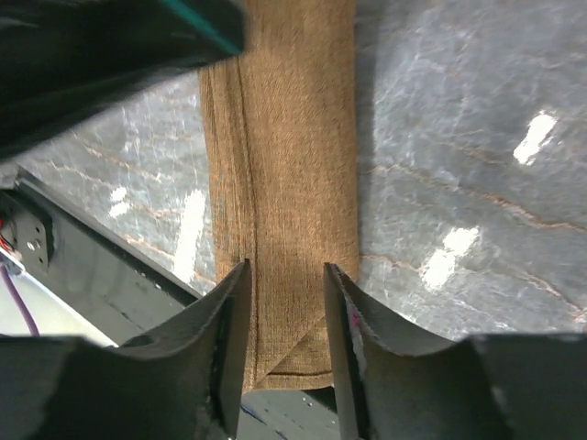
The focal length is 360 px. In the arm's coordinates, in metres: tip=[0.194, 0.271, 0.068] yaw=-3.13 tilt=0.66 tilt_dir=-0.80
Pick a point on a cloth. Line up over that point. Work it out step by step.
Cloth: at (278, 103)
Going straight down, the gripper lands at: (324, 234)
Error right in the picture ≈ -0.024 m
Error up in the picture ≈ 0.062 m
Picture right, in the arm's axes = (cos(yaw), sin(yaw)) = (cos(-3.13), sin(-3.13)) = (-1.000, -0.012)
Picture up, in the arm's axes = (-sin(yaw), cos(yaw)) = (0.012, -1.000)
Move = error right × picture right + error up × picture up = -0.024 × (-1.000, -0.012) + 0.062 × (0.012, -1.000) = (0.025, -0.062) m
Goal = tip + move = (0.194, 0.271) + (0.025, -0.062) = (0.219, 0.209) m
Distance to move = √(0.025² + (-0.062)²) = 0.067 m
Lined up already (within 0.02 m)? 0.067 ≥ 0.02, so no
